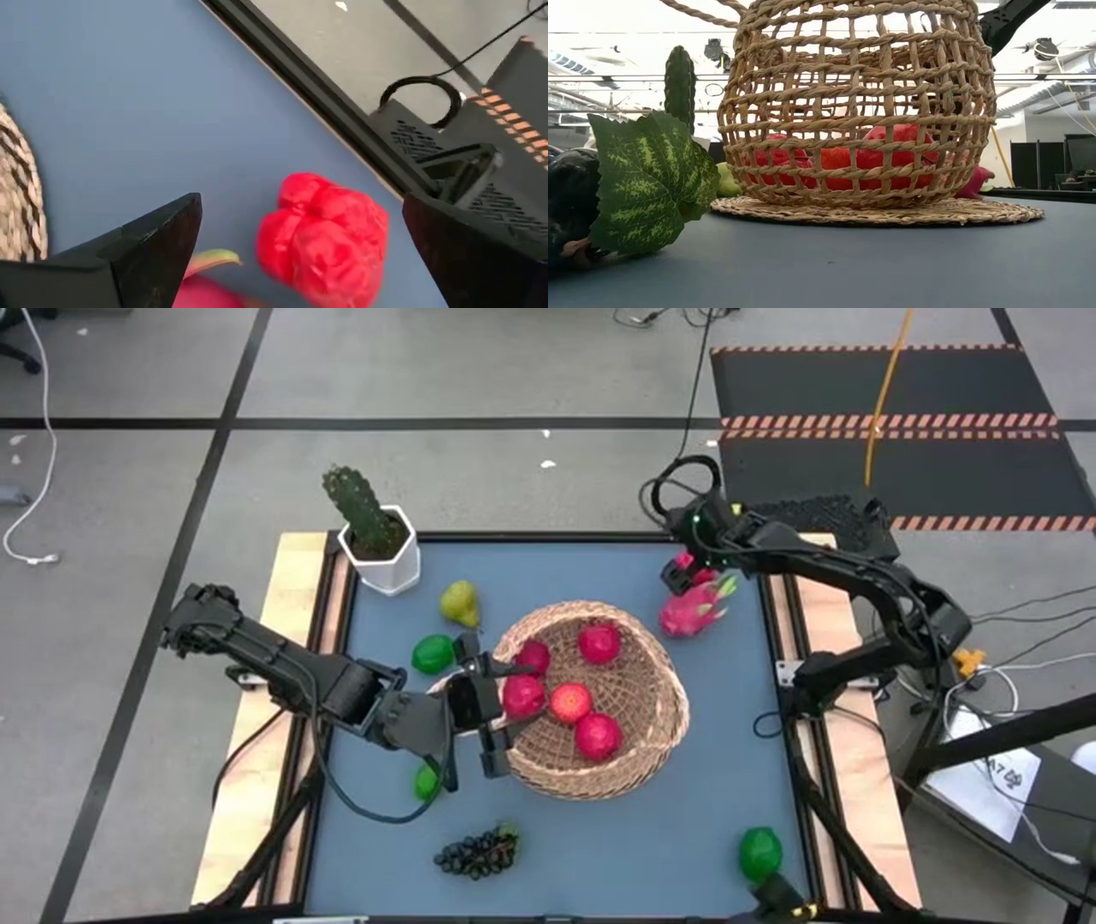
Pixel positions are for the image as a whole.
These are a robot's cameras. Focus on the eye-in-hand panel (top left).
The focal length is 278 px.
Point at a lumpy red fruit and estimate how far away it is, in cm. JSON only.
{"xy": [326, 235], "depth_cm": 13.0}
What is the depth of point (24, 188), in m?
0.168
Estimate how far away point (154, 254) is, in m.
0.074
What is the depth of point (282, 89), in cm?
21.6
